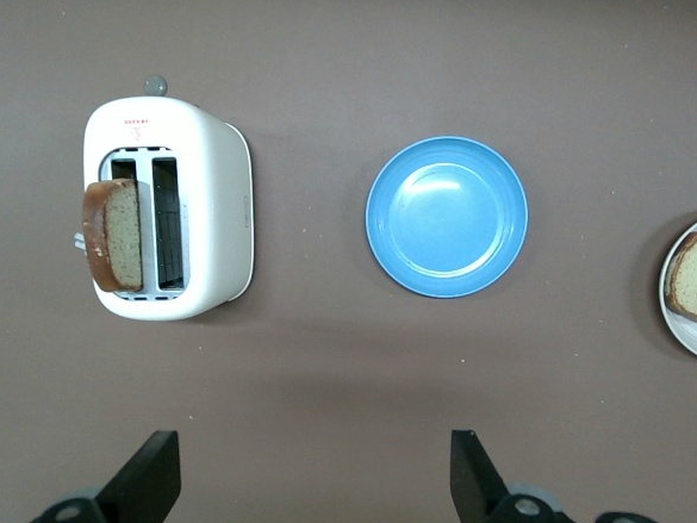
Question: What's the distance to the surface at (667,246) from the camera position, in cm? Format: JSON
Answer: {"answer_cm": 58.1}

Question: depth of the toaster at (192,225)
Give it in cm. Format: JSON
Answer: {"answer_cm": 44.6}

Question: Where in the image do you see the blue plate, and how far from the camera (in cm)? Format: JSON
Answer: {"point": [447, 216], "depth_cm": 58.3}

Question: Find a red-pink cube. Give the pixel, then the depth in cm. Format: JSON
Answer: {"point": null, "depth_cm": null}

